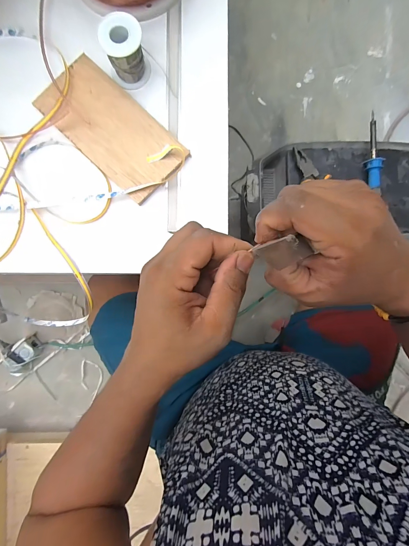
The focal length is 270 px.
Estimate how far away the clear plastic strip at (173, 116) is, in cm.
35.7
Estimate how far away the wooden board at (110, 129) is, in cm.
34.8
